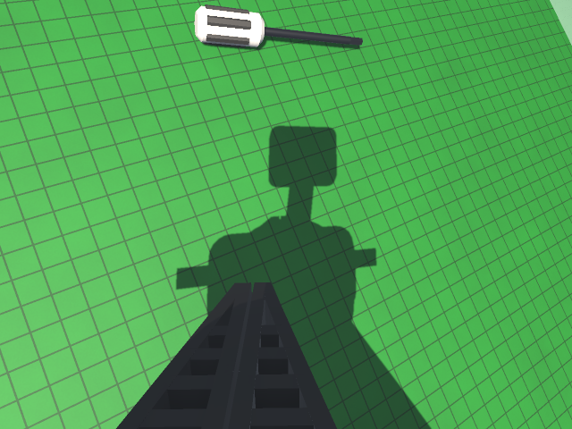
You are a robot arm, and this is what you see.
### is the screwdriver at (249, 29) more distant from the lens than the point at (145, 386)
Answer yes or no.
yes

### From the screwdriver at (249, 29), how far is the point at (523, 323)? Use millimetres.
281

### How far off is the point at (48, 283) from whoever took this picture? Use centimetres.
18.7

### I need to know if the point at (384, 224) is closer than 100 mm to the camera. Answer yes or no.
no

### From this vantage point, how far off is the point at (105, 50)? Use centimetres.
22.0

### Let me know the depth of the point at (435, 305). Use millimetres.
259

